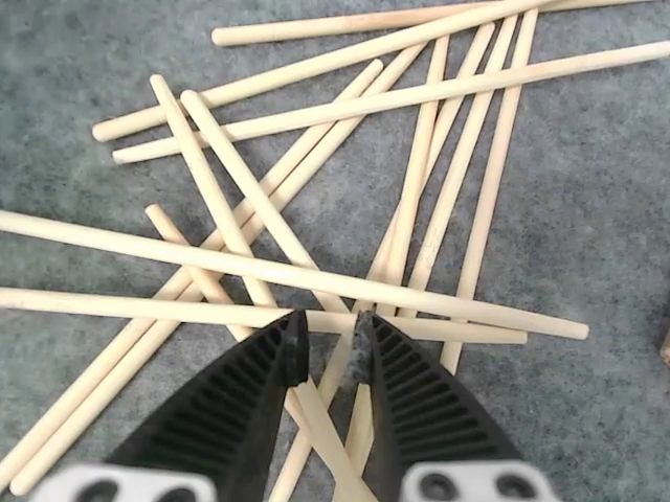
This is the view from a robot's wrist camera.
### Find the distance between the chopsticks at (x=313, y=277) and the camera. I need it in cm.
14.3

### Find the distance between the spot at (x=607, y=112) and the camera. I need it in cm.
17.5

### Find the distance between the spot at (x=498, y=430) and the camera. I need it in cm.
8.8

### Find the distance between the spot at (x=260, y=408) and the camera. I need it in cm.
9.5

### Find the distance between the spot at (x=190, y=211) and the camera. I need it in cm.
15.5

### Find the distance between the spot at (x=287, y=227) and the camera. I need it in cm.
14.9

### Is it more than 10 cm from the camera to the spot at (x=31, y=412)? True or false?
true

